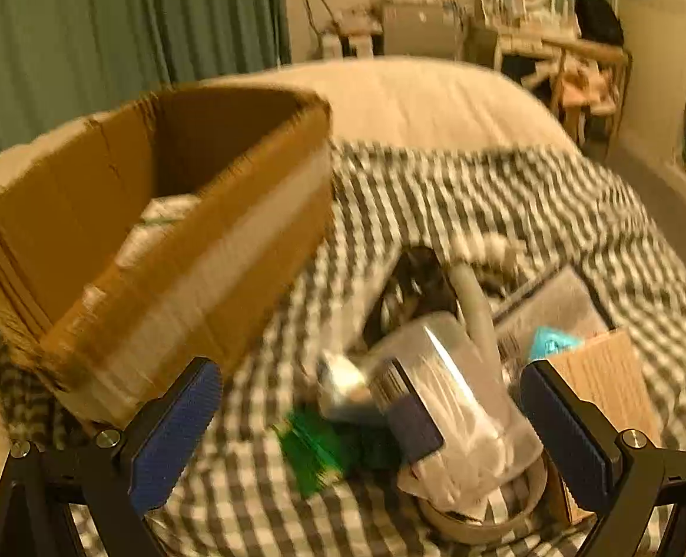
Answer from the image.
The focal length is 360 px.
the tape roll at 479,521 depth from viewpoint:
166 mm
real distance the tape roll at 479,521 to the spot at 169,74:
2704 mm
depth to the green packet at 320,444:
208 mm
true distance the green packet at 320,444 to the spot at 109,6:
2318 mm
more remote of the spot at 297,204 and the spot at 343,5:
the spot at 343,5
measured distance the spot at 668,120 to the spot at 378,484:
2583 mm
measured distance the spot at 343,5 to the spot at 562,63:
1340 mm
